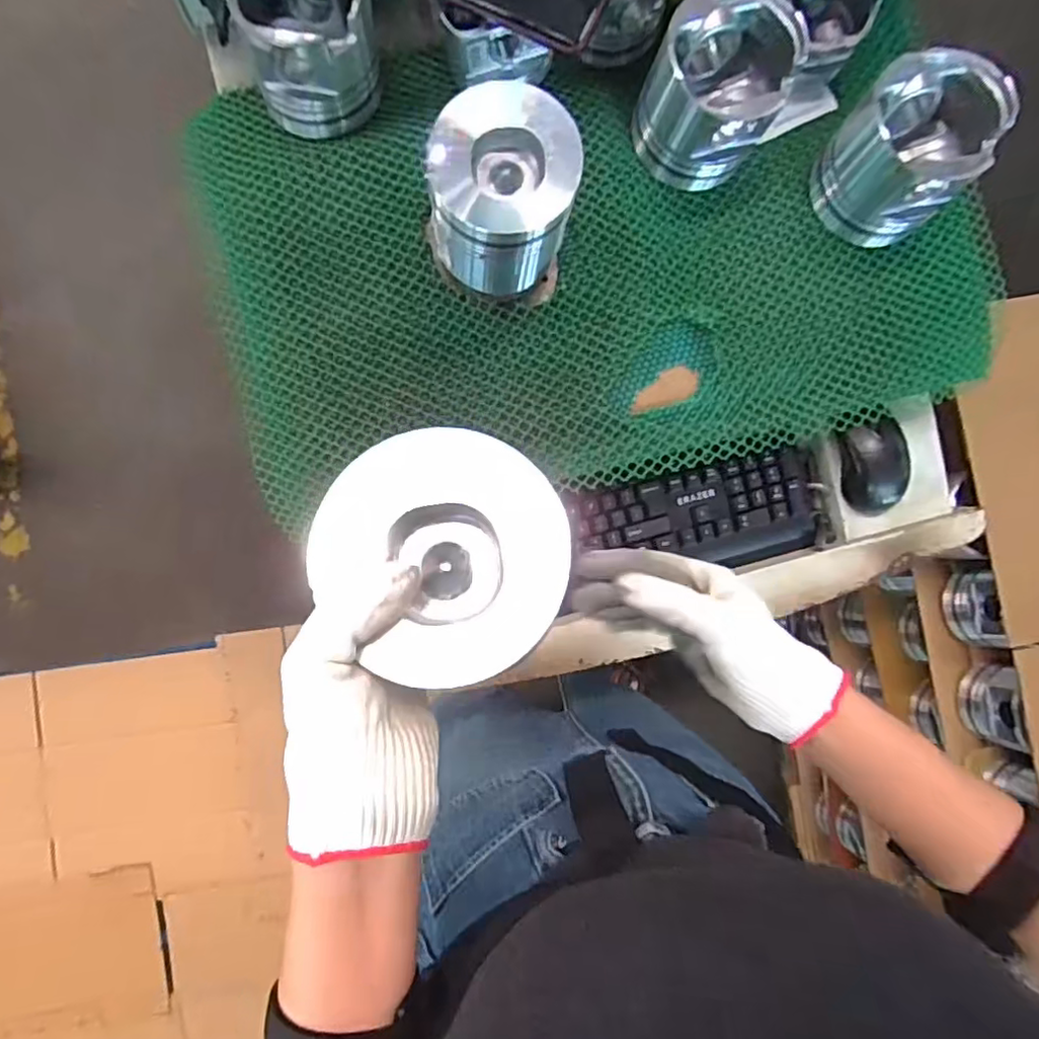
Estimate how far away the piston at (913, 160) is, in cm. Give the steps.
Endpoints: (984, 56), (843, 240)
Physical size: about 19.6 cm
Apparent size = sqrt((984 - 843)^2 + (240 - 56)^2) = 232 px
Focal length: about 640 px
Depth = focal length * physical size / apparent size = 640 * 19.6 / 232 = 54.1 cm
